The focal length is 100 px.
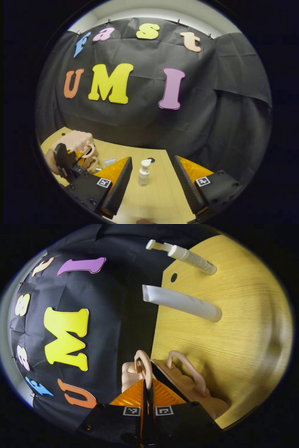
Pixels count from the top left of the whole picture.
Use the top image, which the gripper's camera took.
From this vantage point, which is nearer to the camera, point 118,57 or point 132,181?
point 132,181

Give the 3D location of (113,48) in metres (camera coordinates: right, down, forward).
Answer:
(-0.290, -0.590, 0.640)

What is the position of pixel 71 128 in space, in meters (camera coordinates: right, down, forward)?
(-0.748, 0.153, 0.756)

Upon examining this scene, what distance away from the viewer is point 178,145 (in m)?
0.80

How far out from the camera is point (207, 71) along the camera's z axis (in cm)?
73.4

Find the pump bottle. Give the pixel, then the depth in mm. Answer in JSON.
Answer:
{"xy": [143, 173], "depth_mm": 355}

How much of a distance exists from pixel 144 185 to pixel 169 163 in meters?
0.29

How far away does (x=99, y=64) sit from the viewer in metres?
0.66

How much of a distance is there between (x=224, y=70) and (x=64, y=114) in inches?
60.18

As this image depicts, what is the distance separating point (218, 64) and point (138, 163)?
1170 millimetres

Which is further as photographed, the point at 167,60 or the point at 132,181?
the point at 167,60

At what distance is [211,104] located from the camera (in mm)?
778

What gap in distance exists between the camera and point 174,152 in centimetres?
80.7

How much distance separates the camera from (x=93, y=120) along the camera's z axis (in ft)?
2.41

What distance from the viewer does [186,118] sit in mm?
765

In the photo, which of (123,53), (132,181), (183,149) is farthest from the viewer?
(183,149)

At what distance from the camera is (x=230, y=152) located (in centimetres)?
55.6

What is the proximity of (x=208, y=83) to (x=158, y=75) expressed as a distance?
439mm
